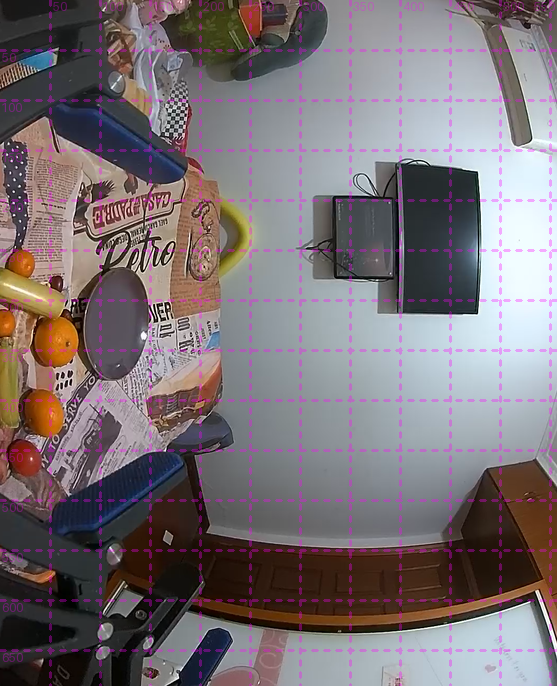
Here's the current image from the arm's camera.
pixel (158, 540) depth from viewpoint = 1.60 meters
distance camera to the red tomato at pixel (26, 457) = 0.30 meters
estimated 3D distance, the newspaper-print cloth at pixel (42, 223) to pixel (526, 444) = 2.50 meters
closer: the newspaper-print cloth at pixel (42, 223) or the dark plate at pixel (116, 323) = the newspaper-print cloth
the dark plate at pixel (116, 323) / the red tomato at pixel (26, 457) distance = 0.29 meters
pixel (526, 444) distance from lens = 1.61 meters
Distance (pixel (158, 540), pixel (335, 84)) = 2.72 meters
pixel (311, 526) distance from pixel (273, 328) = 1.48 meters
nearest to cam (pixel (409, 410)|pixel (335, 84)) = pixel (335, 84)
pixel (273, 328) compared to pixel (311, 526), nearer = pixel (273, 328)
